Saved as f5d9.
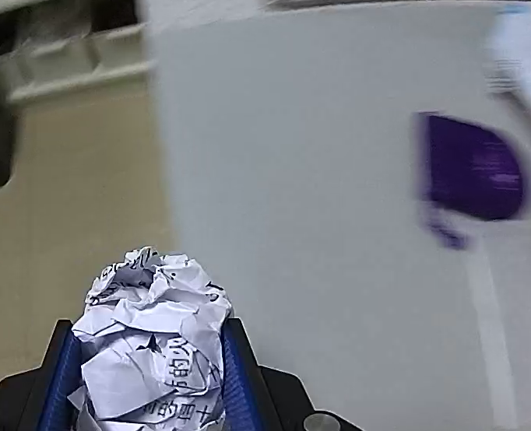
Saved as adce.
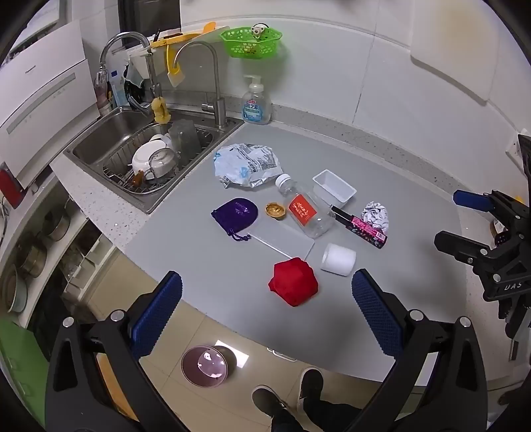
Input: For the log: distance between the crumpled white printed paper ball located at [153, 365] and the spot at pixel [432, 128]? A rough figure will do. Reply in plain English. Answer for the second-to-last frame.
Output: roughly 22 centimetres
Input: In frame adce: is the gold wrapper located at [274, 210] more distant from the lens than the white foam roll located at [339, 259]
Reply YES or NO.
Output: YES.
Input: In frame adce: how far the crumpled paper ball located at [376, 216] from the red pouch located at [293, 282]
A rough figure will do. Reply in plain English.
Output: Somewhere around 21 centimetres.
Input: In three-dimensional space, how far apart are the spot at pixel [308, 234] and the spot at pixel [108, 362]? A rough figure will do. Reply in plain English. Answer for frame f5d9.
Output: Close to 15 centimetres.
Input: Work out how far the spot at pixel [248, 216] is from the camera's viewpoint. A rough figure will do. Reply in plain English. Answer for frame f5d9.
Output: Maybe 24 centimetres.
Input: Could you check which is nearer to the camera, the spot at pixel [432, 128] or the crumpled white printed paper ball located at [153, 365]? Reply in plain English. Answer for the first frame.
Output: Closer: the crumpled white printed paper ball located at [153, 365]
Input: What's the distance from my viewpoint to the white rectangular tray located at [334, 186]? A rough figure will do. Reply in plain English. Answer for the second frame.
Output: Close to 42 centimetres.
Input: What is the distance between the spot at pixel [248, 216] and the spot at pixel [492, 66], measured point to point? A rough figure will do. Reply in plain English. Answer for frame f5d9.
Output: 22 centimetres
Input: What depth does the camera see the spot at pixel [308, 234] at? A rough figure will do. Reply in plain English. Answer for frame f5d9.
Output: Around 24 centimetres.
